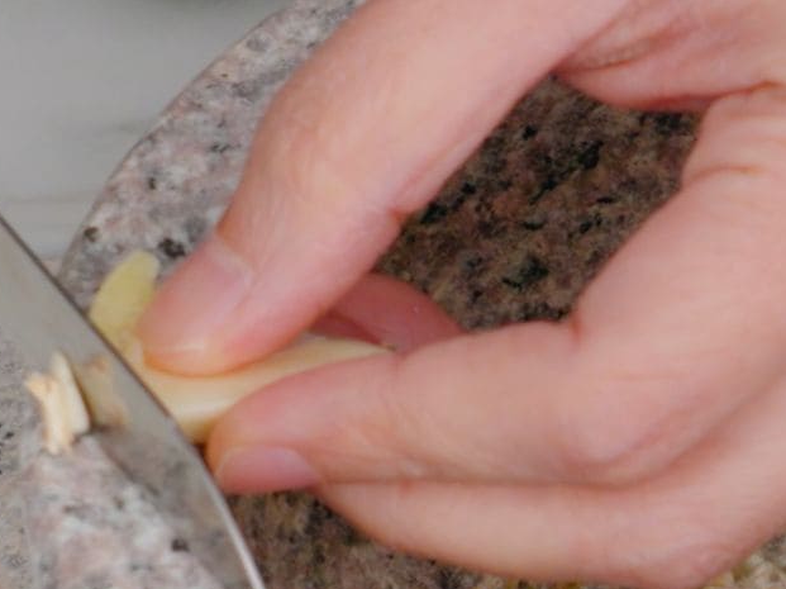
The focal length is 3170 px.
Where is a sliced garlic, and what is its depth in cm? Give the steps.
Location: (198, 390)
Edges: (87, 314), (380, 354)
Apparent size = sqrt((380 - 87)^2 + (354 - 314)^2) = 296 px
Real size: about 3.1 cm
Depth = focal length * real size / apparent size = 3170 * 3.1 / 296 = 33.2 cm
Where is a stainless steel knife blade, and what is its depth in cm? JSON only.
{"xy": [23, 304], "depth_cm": 33.1}
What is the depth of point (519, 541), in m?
0.336
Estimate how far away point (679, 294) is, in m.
0.311
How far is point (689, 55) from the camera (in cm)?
33.2
